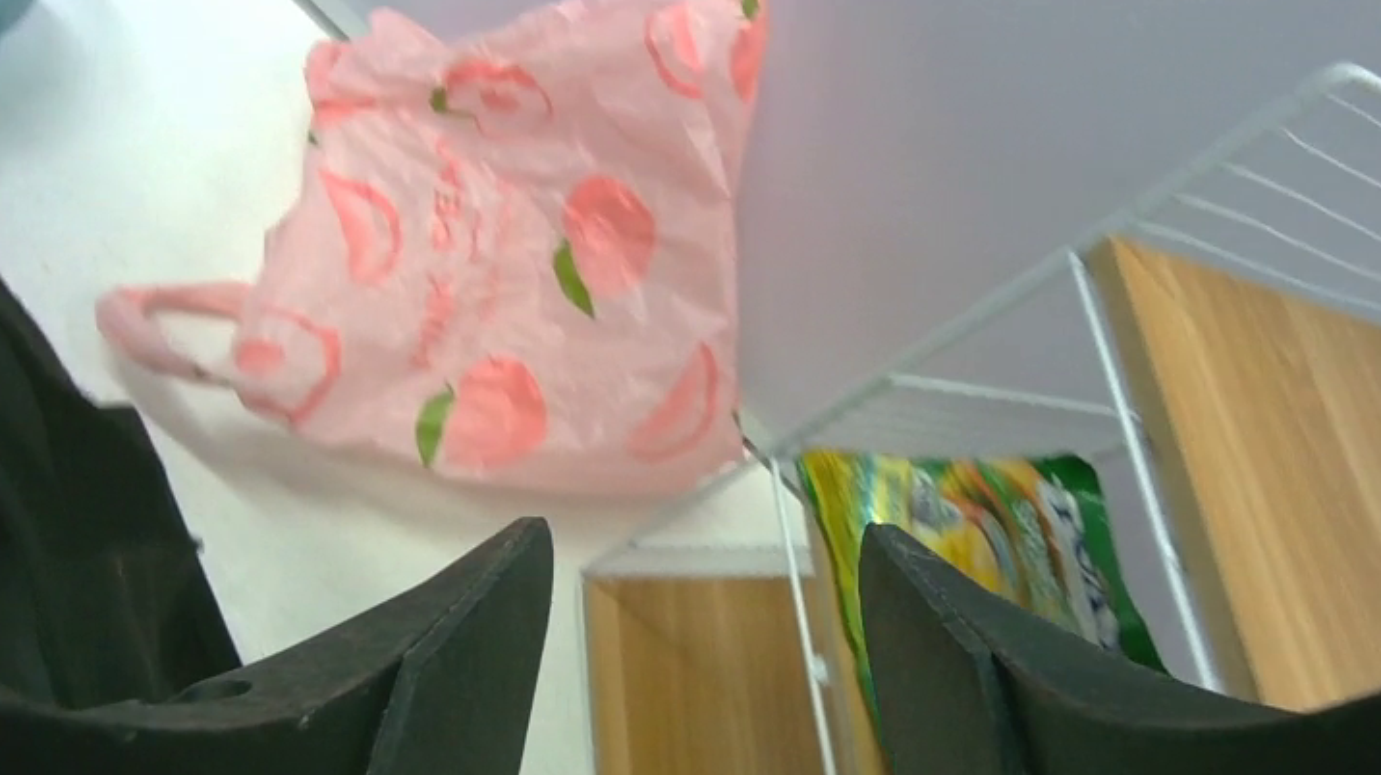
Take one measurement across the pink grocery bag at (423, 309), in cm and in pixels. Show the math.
Physical span ≈ 25.0 cm
Edges: (415, 461), (438, 41)
Span in pixels = √((438 − 415)² + (461 − 41)²) = 421 px
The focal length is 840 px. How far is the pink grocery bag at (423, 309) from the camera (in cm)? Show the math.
Depth = focal length × physical span / span in pixels = 840 × 25.0 / 421 = 49.9 cm
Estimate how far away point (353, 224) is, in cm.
46.7
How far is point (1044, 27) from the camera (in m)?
0.419
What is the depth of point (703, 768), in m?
0.545
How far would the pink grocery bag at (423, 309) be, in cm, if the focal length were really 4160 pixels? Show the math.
Depth = focal length × physical span / span in pixels = 4160 × 25.0 / 421 = 247.0 cm
